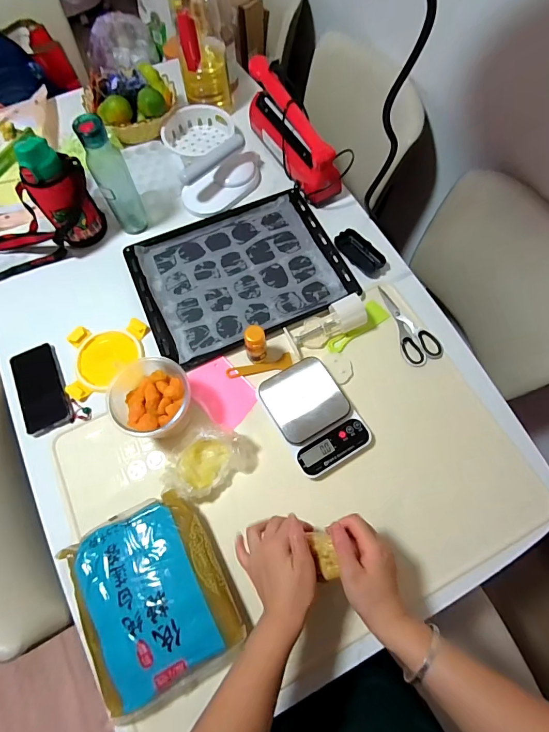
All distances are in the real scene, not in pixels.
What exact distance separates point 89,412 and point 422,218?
0.97m

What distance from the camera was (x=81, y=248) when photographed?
80.7 centimetres

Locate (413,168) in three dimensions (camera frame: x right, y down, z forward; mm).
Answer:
(363, -517, 1008)

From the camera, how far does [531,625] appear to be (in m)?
1.16

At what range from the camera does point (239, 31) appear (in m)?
1.08

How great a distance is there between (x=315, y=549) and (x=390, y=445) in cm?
23.6

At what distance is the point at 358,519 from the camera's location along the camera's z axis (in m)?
0.49

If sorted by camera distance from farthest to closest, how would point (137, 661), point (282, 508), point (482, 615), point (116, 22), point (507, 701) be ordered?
1. point (116, 22)
2. point (482, 615)
3. point (282, 508)
4. point (137, 661)
5. point (507, 701)

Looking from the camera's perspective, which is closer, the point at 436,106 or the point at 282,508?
the point at 282,508

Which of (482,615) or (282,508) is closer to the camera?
(282,508)

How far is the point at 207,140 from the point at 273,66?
0.22 meters

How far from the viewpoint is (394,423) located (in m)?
0.65

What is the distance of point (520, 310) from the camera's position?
0.80 m

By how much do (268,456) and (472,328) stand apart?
59.7cm

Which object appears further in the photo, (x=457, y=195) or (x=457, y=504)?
(x=457, y=195)

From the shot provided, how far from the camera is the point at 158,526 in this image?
1.828 feet

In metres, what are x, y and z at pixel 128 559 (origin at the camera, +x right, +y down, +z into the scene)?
(-0.203, 0.270, 0.537)

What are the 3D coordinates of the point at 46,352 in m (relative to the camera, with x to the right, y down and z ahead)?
(-0.416, -0.025, 0.702)

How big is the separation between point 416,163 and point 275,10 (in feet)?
2.28

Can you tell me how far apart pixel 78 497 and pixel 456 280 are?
0.90 meters

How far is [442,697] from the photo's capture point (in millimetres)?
372

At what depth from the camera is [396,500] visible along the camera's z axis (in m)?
0.62

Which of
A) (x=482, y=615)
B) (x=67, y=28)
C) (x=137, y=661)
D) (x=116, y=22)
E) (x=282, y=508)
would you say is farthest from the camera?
(x=116, y=22)
